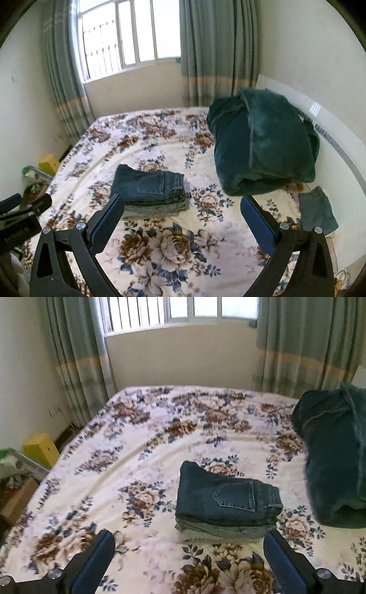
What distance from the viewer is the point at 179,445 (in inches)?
37.04

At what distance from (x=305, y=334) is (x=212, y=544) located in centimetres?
153.5

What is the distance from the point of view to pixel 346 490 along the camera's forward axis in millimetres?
476

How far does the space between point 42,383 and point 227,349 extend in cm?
177.7

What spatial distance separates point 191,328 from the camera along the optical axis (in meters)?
1.443

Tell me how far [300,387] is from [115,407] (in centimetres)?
146.1

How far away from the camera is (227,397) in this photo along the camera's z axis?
1302 mm

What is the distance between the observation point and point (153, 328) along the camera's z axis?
1498mm

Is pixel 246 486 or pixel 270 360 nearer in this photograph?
pixel 246 486

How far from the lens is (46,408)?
1712 mm

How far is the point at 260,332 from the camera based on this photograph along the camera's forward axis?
4.126ft

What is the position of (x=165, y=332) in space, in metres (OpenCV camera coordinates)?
(-0.146, -0.973, 1.500)

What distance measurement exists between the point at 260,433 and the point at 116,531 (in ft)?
2.667

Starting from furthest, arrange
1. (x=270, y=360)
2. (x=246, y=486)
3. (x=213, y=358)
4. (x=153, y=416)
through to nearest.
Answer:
1. (x=213, y=358)
2. (x=270, y=360)
3. (x=153, y=416)
4. (x=246, y=486)

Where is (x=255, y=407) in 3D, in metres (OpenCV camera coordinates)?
(0.451, -0.250, 1.187)

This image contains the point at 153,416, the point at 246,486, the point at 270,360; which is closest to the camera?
the point at 246,486

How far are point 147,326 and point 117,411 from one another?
36.40 inches

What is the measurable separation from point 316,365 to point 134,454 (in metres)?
1.505

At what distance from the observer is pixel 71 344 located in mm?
1484

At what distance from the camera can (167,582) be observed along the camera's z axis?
467 millimetres

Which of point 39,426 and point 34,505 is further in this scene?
point 39,426

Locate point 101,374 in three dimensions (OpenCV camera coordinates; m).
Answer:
(-0.765, -0.702, 1.709)

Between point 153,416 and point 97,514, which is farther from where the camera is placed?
point 153,416
